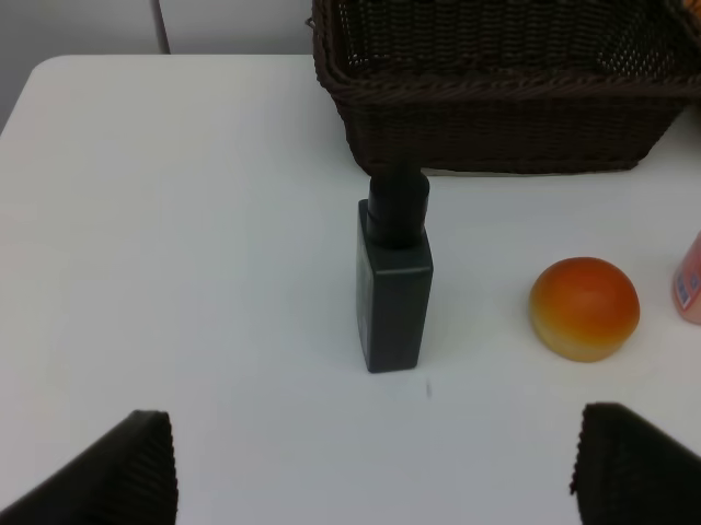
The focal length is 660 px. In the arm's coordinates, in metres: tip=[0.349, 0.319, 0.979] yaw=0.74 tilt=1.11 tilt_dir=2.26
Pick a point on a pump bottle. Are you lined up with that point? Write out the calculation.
Pump bottle: pixel (394, 284)
Spot straight below the gripper: below the image
Offset right in the image ~ 0.032 m
Offset up in the image ~ 0.160 m
Image right, in the arm's axes = (cos(yaw), sin(yaw)) = (cos(0.74), sin(0.74)) = (0.738, 0.674)
Image up, in the arm's axes = (-sin(yaw), cos(yaw)) = (-0.674, 0.738)
Move = offset right * image right + offset up * image up = 0.032 * (0.738, 0.674) + 0.160 * (-0.674, 0.738) = (-0.084, 0.140) m
New position = tip + move = (0.349, 0.319) + (-0.084, 0.140) = (0.265, 0.459) m
Length of the move = sqrt((-0.084)**2 + 0.140**2) = 0.163 m
Lined up (within 0.02 m)? 0.163 >= 0.02, so no
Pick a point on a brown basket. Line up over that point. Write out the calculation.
Brown basket: pixel (493, 121)
Spot straight below the gripper: below the image
Offset right in the image ~ 0.122 m
Offset up in the image ~ 0.352 m
Image right, in the arm's axes = (cos(yaw), sin(yaw)) = (cos(0.74), sin(0.74)) = (0.738, 0.674)
Image up, in the arm's axes = (-sin(yaw), cos(yaw)) = (-0.674, 0.738)
Move = offset right * image right + offset up * image up = 0.122 * (0.738, 0.674) + 0.352 * (-0.674, 0.738) = (-0.147, 0.342) m
New position = tip + move = (0.349, 0.319) + (-0.147, 0.342) = (0.202, 0.661) m
Length of the move = sqrt((-0.147)**2 + 0.342**2) = 0.372 m
Lined up to begin with (within 0.02 m)? 0.372 >= 0.02, so no
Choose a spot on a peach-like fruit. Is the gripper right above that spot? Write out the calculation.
Peach-like fruit: pixel (586, 310)
Spot straight below the gripper: below the image
Offset right in the image ~ 0.159 m
Offset up in the image ~ 0.186 m
Image right, in the arm's axes = (cos(yaw), sin(yaw)) = (cos(0.74), sin(0.74)) = (0.738, 0.674)
Image up, in the arm's axes = (-sin(yaw), cos(yaw)) = (-0.674, 0.738)
Move = offset right * image right + offset up * image up = 0.159 * (0.738, 0.674) + 0.186 * (-0.674, 0.738) = (-0.008, 0.244) m
New position = tip + move = (0.349, 0.319) + (-0.008, 0.244) = (0.341, 0.563) m
Length of the move = sqrt((-0.008)**2 + 0.244**2) = 0.244 m
Lined up (within 0.02 m)? 0.244 >= 0.02, so no
